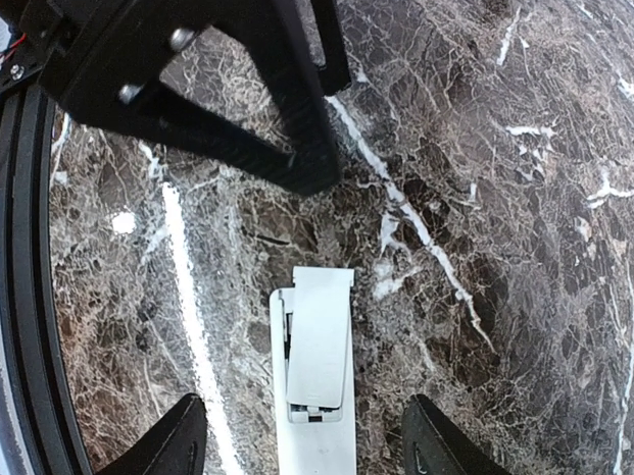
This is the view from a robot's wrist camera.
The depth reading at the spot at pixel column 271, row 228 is 0.179 m.
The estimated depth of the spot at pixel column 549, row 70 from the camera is 0.201 m.
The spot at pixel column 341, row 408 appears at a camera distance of 0.141 m.
